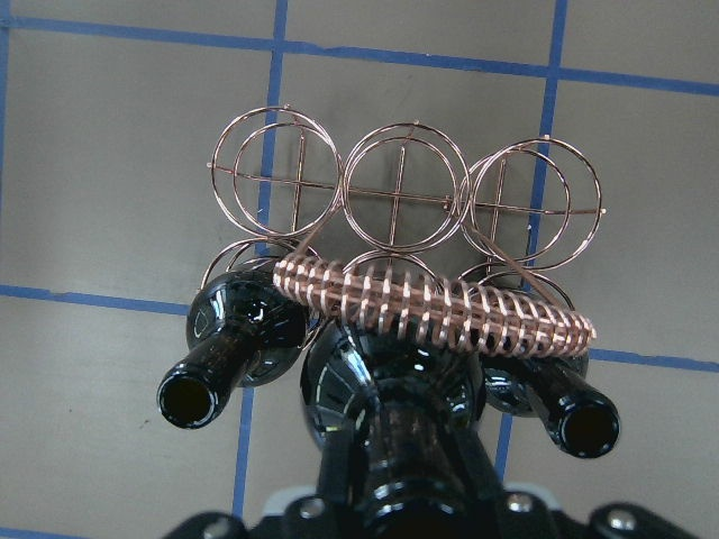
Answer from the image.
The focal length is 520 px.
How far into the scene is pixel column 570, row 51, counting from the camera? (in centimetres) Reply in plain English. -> The distance between the lens and pixel column 570, row 51 is 44.0 centimeters.
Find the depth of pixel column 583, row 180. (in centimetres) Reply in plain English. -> The camera depth at pixel column 583, row 180 is 45.1 centimeters.
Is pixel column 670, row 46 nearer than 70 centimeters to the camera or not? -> Yes
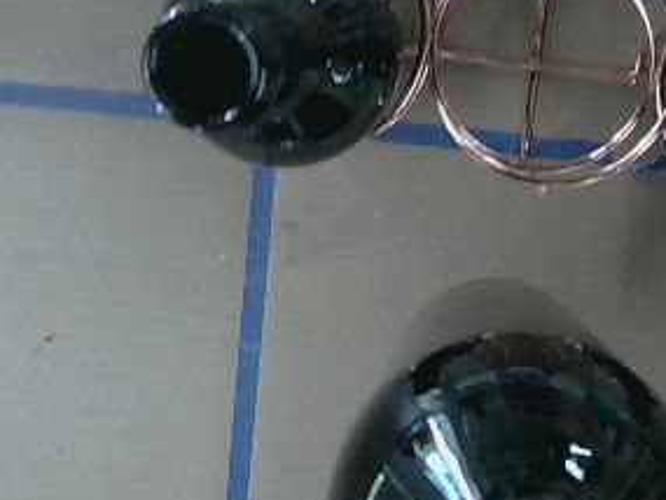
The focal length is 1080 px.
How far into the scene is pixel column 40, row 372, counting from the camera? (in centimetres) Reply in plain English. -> The distance between the lens and pixel column 40, row 372 is 52.0 centimeters.
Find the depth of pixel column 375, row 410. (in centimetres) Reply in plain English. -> The camera depth at pixel column 375, row 410 is 21.0 centimeters.
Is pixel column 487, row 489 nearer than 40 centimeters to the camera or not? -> Yes
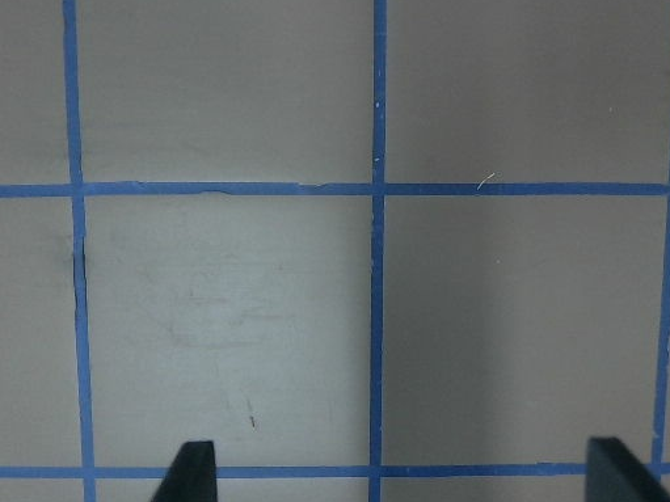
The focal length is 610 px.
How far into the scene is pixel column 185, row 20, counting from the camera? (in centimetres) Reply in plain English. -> The distance between the lens and pixel column 185, row 20 is 47.1 centimeters.
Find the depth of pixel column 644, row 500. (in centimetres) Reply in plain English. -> The camera depth at pixel column 644, row 500 is 11.7 centimeters.
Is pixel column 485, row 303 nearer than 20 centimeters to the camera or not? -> No
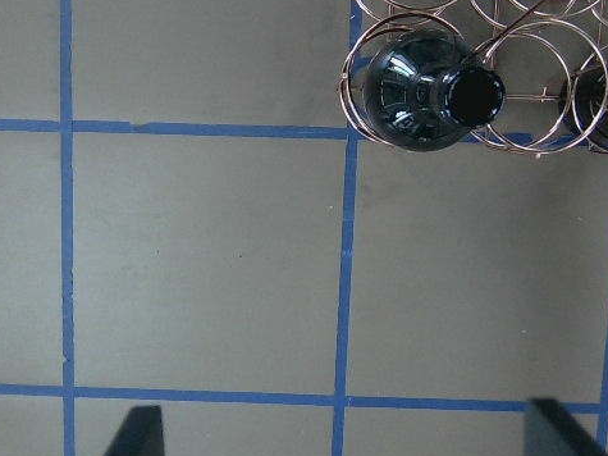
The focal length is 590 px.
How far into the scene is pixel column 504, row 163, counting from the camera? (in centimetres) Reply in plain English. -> The distance between the lens and pixel column 504, row 163 is 50.5 centimeters.
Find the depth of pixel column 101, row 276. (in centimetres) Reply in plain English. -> The camera depth at pixel column 101, row 276 is 52.5 centimeters.
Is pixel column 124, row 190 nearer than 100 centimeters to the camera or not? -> Yes
